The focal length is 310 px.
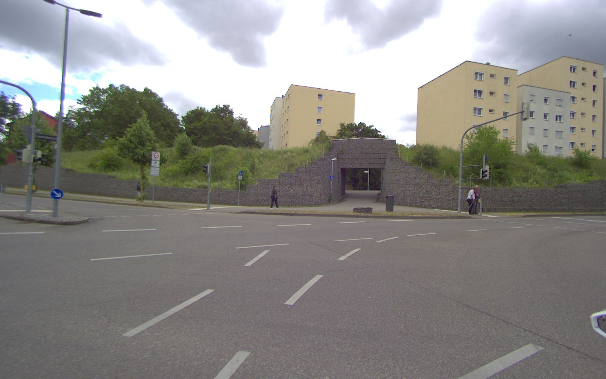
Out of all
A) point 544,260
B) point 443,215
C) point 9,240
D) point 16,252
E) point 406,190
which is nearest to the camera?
point 16,252

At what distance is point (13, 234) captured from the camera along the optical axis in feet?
27.6

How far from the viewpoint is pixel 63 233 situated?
8927mm

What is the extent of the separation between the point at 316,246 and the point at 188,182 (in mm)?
26315

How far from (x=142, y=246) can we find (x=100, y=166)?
37.6 metres

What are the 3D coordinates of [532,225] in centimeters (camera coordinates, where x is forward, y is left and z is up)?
(1364, -999, -140)

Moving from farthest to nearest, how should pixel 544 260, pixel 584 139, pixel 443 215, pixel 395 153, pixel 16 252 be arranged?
pixel 584 139 → pixel 395 153 → pixel 443 215 → pixel 544 260 → pixel 16 252

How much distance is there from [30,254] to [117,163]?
37788 millimetres

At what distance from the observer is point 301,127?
66.5m

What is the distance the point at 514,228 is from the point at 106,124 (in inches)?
2437

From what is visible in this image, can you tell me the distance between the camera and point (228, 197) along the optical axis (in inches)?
1081

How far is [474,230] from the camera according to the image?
11564 mm

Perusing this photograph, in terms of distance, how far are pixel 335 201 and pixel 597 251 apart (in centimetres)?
2073

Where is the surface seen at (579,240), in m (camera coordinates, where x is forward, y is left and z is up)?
(9.66, -8.51, -1.44)

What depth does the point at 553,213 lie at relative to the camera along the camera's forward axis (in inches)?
812

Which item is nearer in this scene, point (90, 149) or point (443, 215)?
point (443, 215)

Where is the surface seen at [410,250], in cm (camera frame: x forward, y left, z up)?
(759, -257, -138)

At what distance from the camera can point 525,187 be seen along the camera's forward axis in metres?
24.8

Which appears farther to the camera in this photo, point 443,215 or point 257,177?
point 257,177

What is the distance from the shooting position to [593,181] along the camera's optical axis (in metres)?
27.1

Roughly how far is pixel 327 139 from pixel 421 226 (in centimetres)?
2234

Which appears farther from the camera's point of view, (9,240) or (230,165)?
(230,165)

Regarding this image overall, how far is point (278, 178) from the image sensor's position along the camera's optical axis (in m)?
26.6
